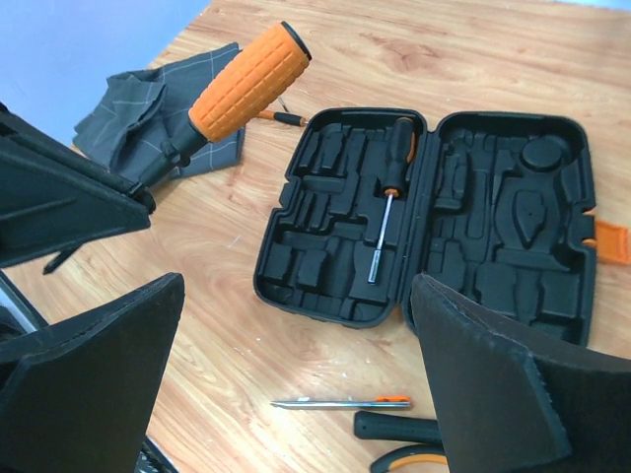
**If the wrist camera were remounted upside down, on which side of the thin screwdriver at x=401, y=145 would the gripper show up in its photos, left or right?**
right

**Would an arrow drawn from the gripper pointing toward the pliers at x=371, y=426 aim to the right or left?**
right

